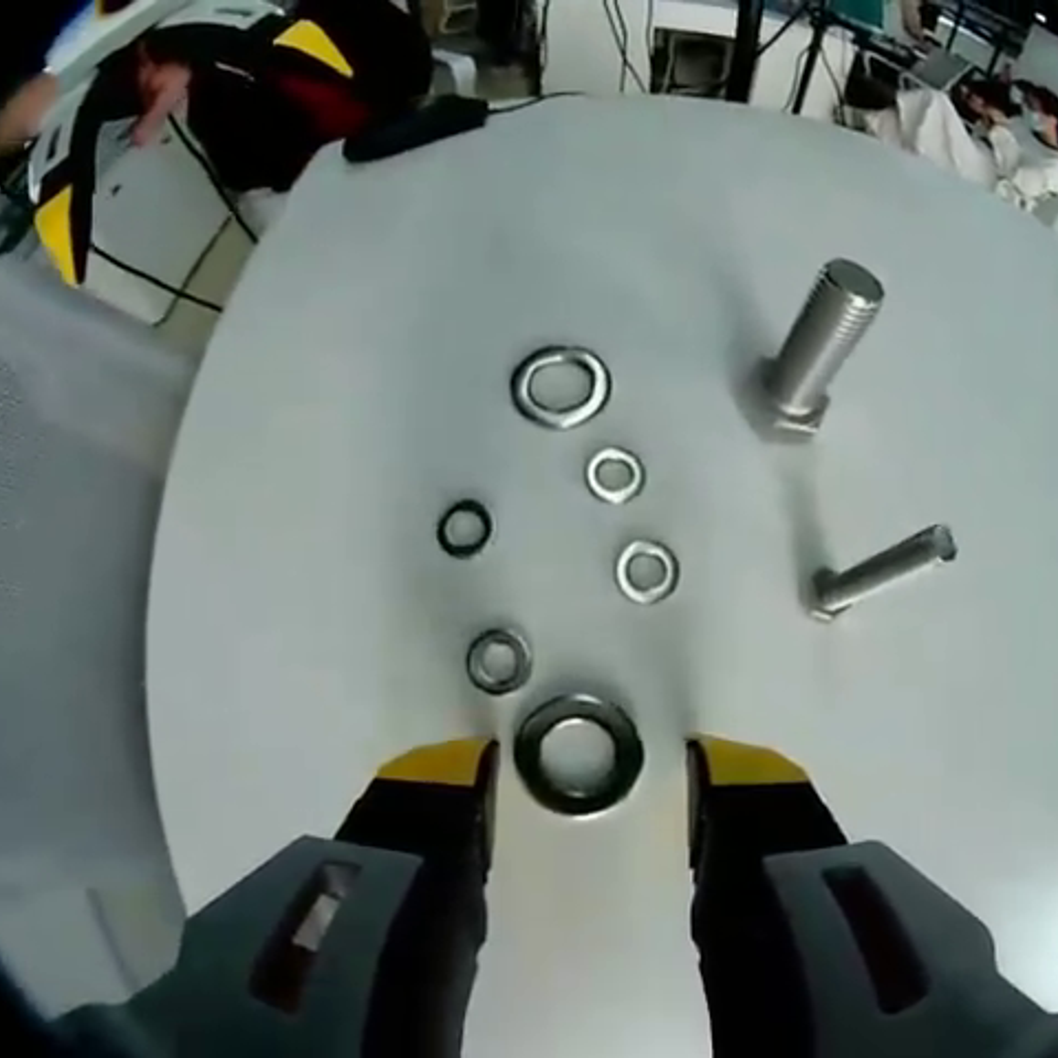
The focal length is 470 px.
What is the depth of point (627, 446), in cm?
15.4
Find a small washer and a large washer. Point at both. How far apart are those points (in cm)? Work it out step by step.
Small washer: at (494, 660), depth ≈ 13.5 cm
Large washer: at (580, 752), depth ≈ 12.6 cm
Gap in the image plane ≈ 3.6 cm
Depth gap = 13.5 - 12.6 = 0.9 cm
Distance = √(gap in the image plane² + depth gap²) = √(3.6² + 0.9²) = 3.7 cm
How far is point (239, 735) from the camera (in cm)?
12.7
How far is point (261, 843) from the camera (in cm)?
11.4
